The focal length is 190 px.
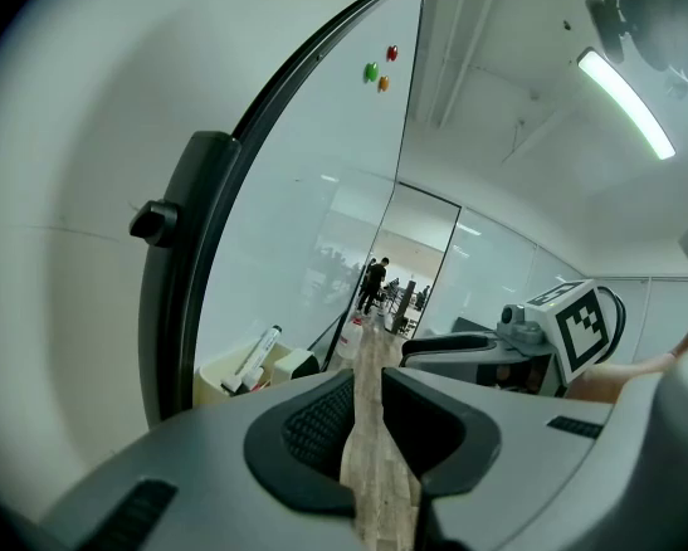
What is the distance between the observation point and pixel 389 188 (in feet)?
3.240

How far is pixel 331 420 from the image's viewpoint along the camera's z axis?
80 mm

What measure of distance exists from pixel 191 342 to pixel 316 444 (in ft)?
0.378

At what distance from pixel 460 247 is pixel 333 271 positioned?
2.181m

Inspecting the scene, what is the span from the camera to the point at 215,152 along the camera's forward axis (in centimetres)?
8.3

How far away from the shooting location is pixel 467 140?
2.011 m

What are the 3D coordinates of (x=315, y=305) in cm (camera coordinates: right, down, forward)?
(-6.9, 7.0, 44.8)

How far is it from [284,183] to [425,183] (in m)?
2.541

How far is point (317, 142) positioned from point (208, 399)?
0.874 ft

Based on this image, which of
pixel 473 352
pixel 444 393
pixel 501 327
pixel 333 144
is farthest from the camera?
pixel 333 144

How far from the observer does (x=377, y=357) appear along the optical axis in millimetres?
2557

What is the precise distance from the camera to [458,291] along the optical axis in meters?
2.081

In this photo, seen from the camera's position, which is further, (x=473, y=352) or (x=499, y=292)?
(x=499, y=292)

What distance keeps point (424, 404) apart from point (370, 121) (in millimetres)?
404

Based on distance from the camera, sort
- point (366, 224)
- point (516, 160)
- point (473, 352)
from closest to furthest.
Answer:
point (473, 352), point (366, 224), point (516, 160)

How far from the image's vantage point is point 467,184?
2.055 metres

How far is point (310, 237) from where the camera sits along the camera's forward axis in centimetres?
27.4

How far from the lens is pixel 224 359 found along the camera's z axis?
0.541 feet

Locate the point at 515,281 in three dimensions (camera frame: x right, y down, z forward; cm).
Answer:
(219.9, 6.2, 190.6)

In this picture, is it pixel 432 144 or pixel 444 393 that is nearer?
pixel 444 393

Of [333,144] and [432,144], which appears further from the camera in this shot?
[432,144]

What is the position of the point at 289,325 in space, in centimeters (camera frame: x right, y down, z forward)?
(-9.7, 8.8, 32.9)

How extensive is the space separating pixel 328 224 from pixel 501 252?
102.41 inches
